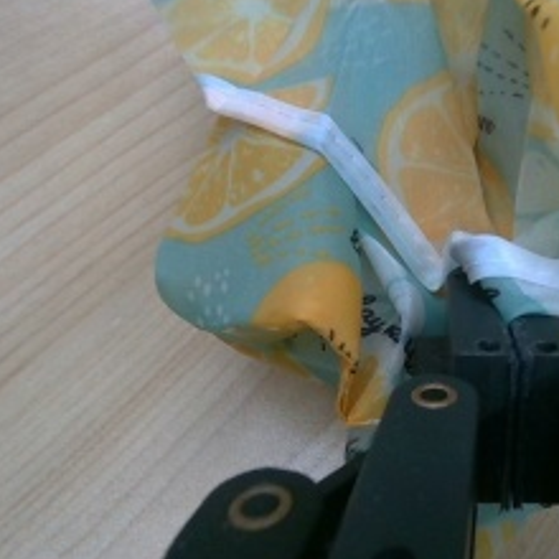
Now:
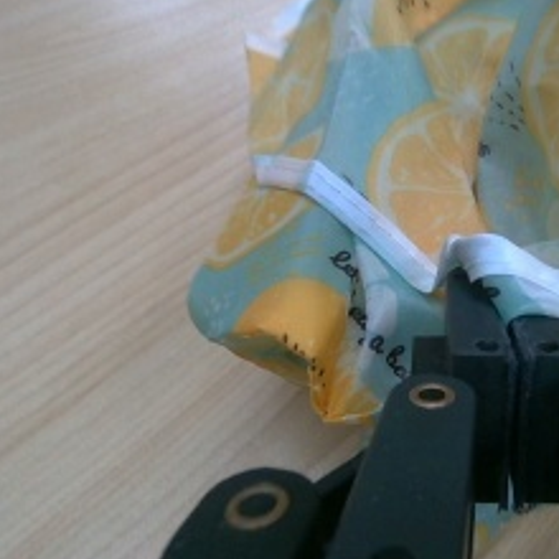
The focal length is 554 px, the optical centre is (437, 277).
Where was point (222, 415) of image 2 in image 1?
[182, 398]
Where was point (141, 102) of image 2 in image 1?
[52, 8]
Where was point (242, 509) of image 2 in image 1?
on the gripper
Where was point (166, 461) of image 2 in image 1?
[116, 458]
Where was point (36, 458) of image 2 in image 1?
out of view
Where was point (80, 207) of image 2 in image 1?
out of view
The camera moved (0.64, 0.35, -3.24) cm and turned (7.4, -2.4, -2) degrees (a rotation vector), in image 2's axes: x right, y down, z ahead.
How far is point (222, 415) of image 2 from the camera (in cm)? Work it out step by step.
Match in image 1: (182, 398)
Lens distortion: small
Corrected for the turn = (182, 398) rotated by (-7.4, 2.4, 2) degrees = (196, 464)
Parallax in y = 464 - 415 = 49 px
Pixels from centre = 464 - 277 = 187 px
Depth = (focal length × move down - pixels from centre × move ahead) / parallax = (554 × 0.35 - 187 × (-3.24)) / 49 = (193.9 - (-605.88)) / 49 = 799.78 / 49 = 16.3 cm
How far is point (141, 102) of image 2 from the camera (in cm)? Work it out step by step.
Match in image 1: (52, 8)
Lens distortion: small
Corrected for the turn = (52, 8) rotated by (-7.4, 2.4, 2) degrees = (112, 86)
Parallax in x = 112 - 141 = -29 px
Pixels from centre = 112 - 437 = -325 px
Depth = (focal length × move right - pixels from centre × move ahead) / parallax = (554 × 0.64 - (-325) × (-3.24)) / (-29) = (354.56 - 1053) / (-29) = -698.44 / (-29) = 24.1 cm
